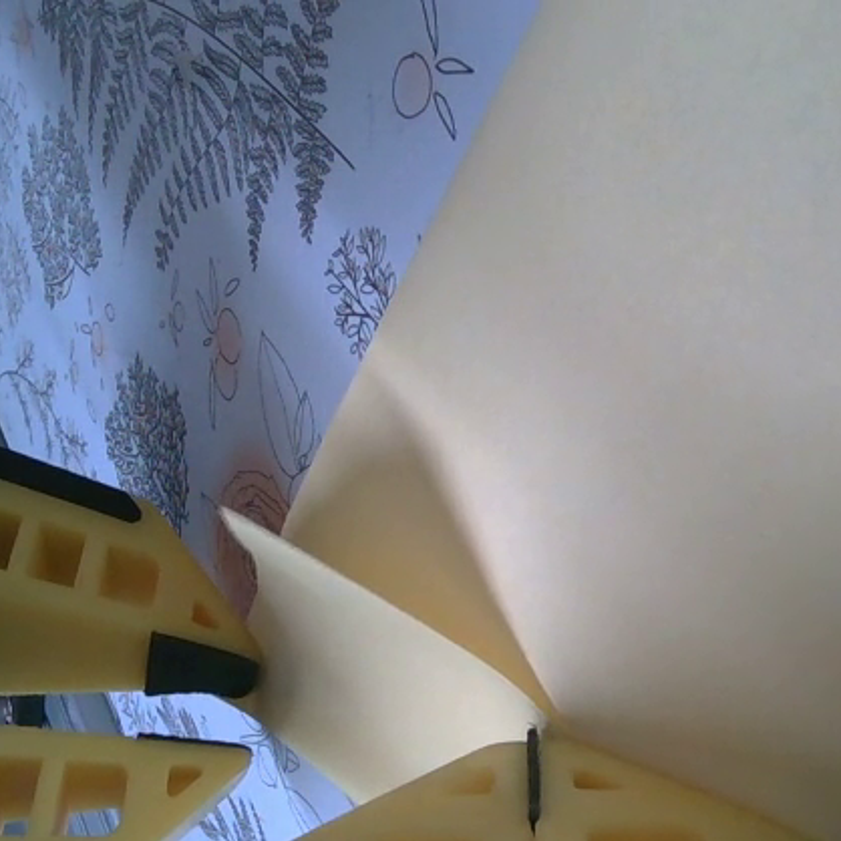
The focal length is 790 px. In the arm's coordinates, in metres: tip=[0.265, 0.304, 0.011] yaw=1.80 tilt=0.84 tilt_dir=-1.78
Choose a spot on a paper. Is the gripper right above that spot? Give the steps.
Paper: at (763, 367)
Spot straight below the gripper: (545, 776)
Error right in the image ≈ 0.029 m
Error up in the image ≈ 0.048 m
Image right, in the arm's axes = (cos(yaw), sin(yaw)) = (cos(1.80), sin(1.80)) = (-0.227, 0.974)
Image up, in the arm's axes = (-sin(yaw), cos(yaw)) = (-0.974, -0.227)
Move = error right × image right + error up × image up = 0.029 × (-0.227, 0.974) + 0.048 × (-0.974, -0.227) = (-0.053, 0.017) m
Goal = tip + move = (0.265, 0.304) + (-0.053, 0.017) = (0.212, 0.321) m
Distance to move = √((-0.053)² + 0.017²) = 0.056 m
Lined up (within 0.02 m)? 0.056 ≥ 0.02, so no
